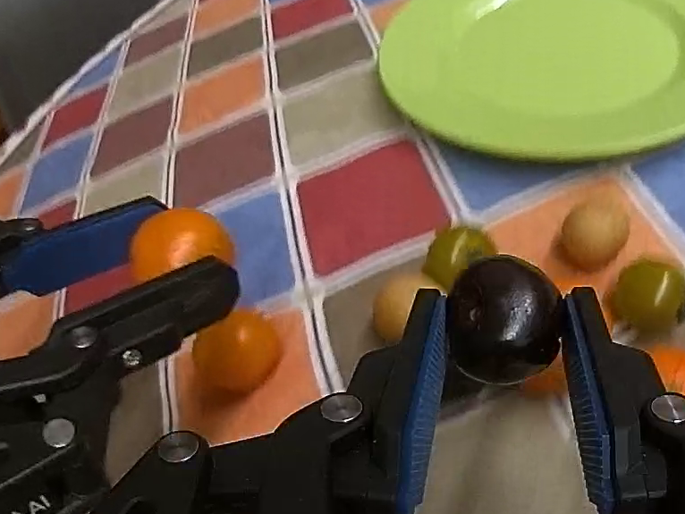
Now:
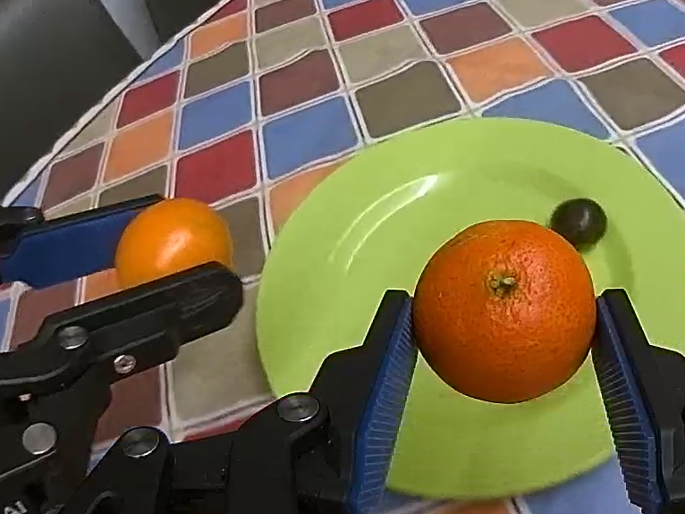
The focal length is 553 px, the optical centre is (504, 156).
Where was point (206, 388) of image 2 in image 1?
[323, 142]
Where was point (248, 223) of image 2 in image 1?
[352, 36]
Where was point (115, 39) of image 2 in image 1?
out of view
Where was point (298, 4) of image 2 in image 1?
out of view
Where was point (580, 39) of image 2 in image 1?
out of view
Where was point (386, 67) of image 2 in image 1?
out of view
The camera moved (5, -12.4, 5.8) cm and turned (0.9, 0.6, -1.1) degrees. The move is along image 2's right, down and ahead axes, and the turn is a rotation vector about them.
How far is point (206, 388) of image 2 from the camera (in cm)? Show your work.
Match in image 1: (323, 142)
Lens distortion: too large to triangulate
Depth by eye ≈ 23.6 cm
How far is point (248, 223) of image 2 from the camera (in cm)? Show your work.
Match in image 1: (352, 36)
Lens distortion: too large to triangulate
Depth by eye ≈ 31.8 cm
